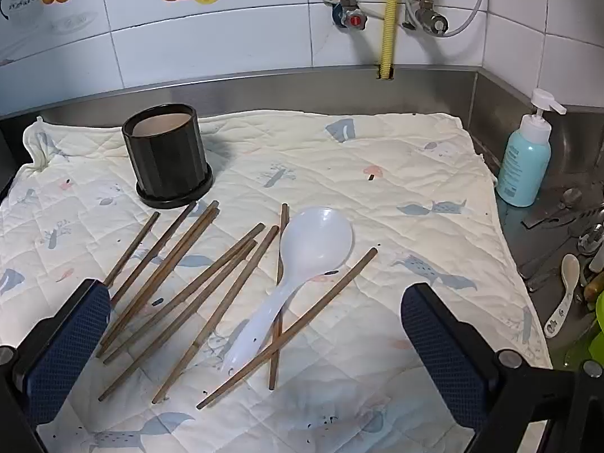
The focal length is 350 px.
- width of the black holder at (162,137): 9.7 cm
- range the quilted cloth at (356,435) to the white spoon at (315,244): 21.2 cm
- depth to the teal soap bottle: 34.1 cm
